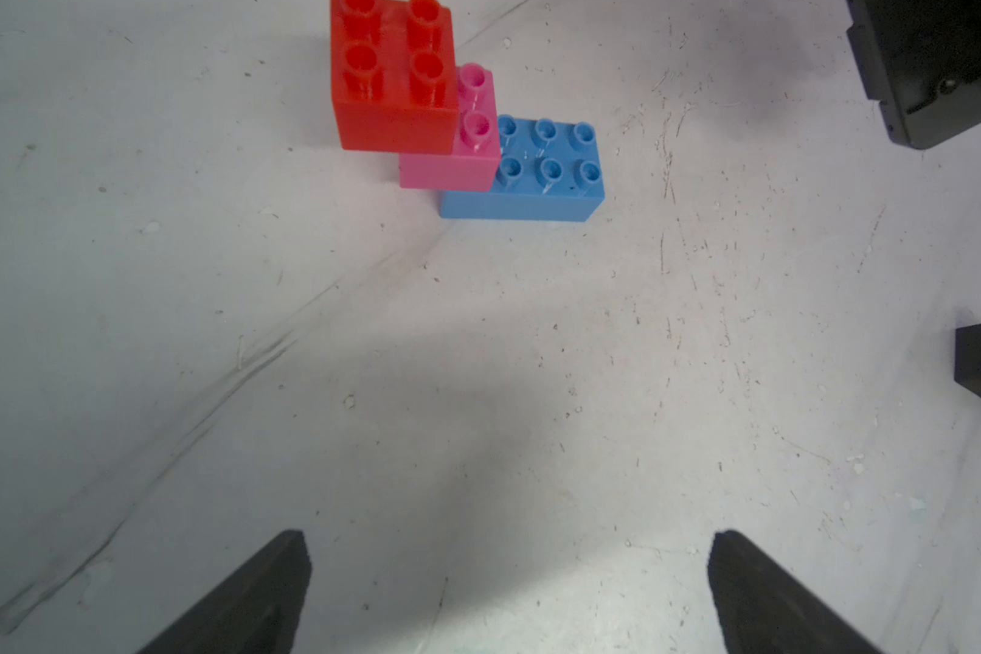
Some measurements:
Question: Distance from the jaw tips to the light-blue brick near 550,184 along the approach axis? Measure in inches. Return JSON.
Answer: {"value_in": 3.8}

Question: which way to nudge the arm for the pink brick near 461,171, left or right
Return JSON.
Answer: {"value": "left"}

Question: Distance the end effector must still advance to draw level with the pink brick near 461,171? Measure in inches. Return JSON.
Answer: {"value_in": 3.1}

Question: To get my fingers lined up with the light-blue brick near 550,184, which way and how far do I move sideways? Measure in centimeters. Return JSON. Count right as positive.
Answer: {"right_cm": 1.4}

